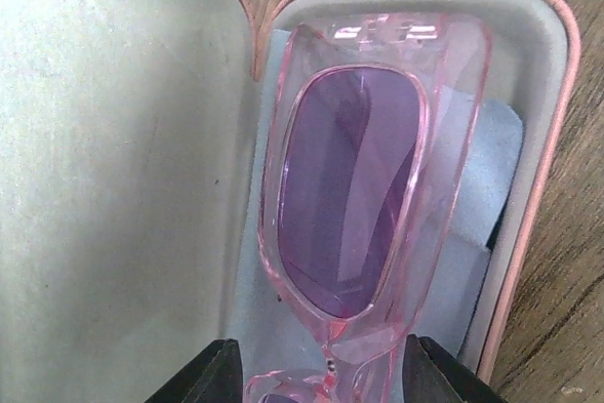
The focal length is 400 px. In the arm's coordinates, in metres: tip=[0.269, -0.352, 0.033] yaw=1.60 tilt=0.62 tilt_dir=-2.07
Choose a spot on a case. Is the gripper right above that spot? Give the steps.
Case: pixel (126, 71)
Where the gripper would land: (323, 362)
Offset right in the image ≈ -0.029 m
Offset up in the image ≈ 0.066 m
Image right, in the arm's axes = (cos(yaw), sin(yaw)) = (cos(1.60), sin(1.60)) = (-0.029, 1.000)
Image up, in the arm's axes = (-sin(yaw), cos(yaw)) = (-1.000, -0.029)
Move = offset right × image right + offset up × image up = -0.029 × (-0.029, 1.000) + 0.066 × (-1.000, -0.029) = (-0.065, -0.031) m
New position = tip + move = (0.269, -0.352) + (-0.065, -0.031) = (0.204, -0.383) m
Length of the move = √((-0.065)² + (-0.031)²) = 0.072 m
Lined up (within 0.02 m)? 0.072 ≥ 0.02, so no
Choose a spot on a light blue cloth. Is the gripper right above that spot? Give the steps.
Light blue cloth: pixel (274, 343)
Where the gripper would land: (323, 362)
Offset right in the image ≈ -0.013 m
Offset up in the image ≈ 0.002 m
Image right, in the arm's axes = (cos(yaw), sin(yaw)) = (cos(1.60), sin(1.60)) = (-0.029, 1.000)
Image up, in the arm's axes = (-sin(yaw), cos(yaw)) = (-1.000, -0.029)
Move = offset right × image right + offset up × image up = -0.013 × (-0.029, 1.000) + 0.002 × (-1.000, -0.029) = (-0.002, -0.013) m
New position = tip + move = (0.269, -0.352) + (-0.002, -0.013) = (0.267, -0.365) m
Length of the move = √((-0.002)² + (-0.013)²) = 0.013 m
Lined up (within 0.02 m)? 0.013 < 0.02, so yes
